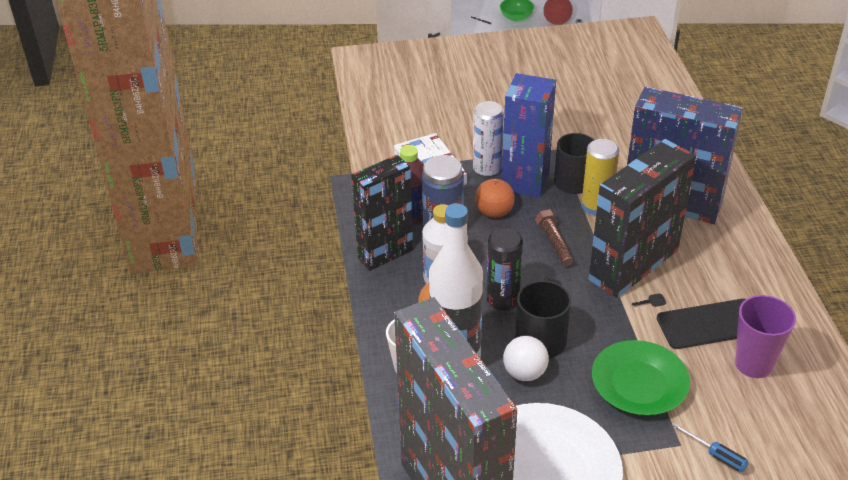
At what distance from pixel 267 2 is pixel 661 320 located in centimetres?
264.2

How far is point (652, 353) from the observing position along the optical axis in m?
1.68

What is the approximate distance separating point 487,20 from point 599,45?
923 millimetres

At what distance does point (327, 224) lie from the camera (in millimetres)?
3251

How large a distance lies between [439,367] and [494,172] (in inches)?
30.91

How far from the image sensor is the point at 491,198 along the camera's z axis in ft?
6.19

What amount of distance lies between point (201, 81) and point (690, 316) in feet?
8.09

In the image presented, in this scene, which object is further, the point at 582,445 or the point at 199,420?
the point at 199,420

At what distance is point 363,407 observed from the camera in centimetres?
274.9

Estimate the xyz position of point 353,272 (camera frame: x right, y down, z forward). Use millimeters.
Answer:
(-116, 54, 1836)

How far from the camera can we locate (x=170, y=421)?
272.7 centimetres

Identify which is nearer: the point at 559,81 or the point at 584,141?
the point at 584,141

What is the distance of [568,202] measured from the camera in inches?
77.02

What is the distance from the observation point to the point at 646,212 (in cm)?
169.7

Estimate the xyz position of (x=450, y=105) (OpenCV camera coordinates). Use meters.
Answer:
(0.052, -0.263, 2.176)

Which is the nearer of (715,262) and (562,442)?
(562,442)

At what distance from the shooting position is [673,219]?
1.78m
